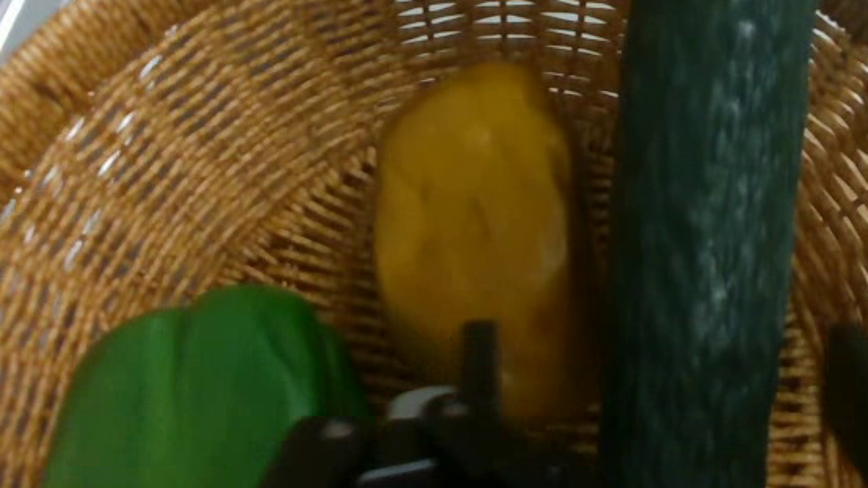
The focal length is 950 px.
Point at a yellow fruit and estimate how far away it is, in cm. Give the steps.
Pixel: (473, 228)
Opposite edges: (375, 260), (579, 235)
Size in pixels = √((579 - 375)² + (260 - 235)²) = 206 px
Real size ≈ 4.9 cm
Depth = focal length × real size / size in pixels = 950 × 4.9 / 206 = 22.6 cm
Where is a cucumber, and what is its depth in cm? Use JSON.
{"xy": [716, 173], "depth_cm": 17.9}
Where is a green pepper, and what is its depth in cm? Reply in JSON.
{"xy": [189, 426], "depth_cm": 19.6}
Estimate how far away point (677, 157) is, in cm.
18.1
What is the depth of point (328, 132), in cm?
28.2
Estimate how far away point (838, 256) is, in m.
0.238
